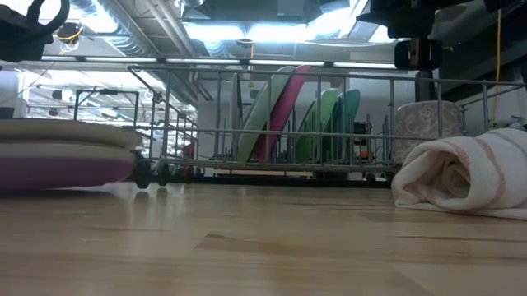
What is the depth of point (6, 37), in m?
0.21
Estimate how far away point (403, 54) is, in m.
0.35
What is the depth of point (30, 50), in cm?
23.5
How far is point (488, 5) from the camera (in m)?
0.34
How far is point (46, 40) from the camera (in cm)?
25.0
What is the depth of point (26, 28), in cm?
21.8
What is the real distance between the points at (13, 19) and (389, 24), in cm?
36.1
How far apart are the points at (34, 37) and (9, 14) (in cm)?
2.4
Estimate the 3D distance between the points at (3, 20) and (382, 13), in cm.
33.1
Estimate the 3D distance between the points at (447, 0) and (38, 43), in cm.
40.4
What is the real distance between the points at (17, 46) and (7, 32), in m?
0.01
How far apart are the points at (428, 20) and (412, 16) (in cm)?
1.8
